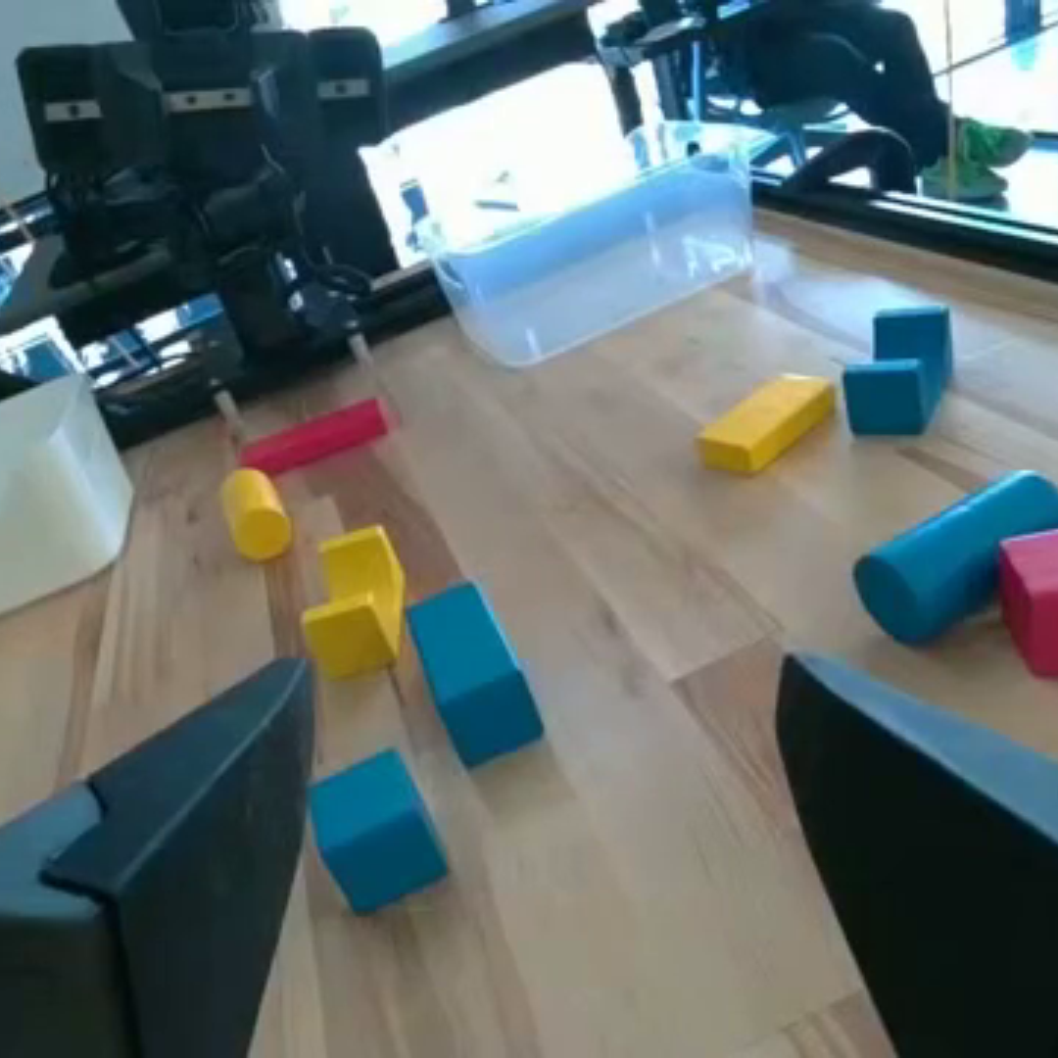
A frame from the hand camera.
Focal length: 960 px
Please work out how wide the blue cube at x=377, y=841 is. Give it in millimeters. About 32 millimeters.
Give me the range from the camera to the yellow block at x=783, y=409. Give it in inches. About 16.5 inches.
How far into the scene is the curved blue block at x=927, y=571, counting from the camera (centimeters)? About 28.8 centimeters.
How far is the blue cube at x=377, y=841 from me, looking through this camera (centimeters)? About 27.2 centimeters.
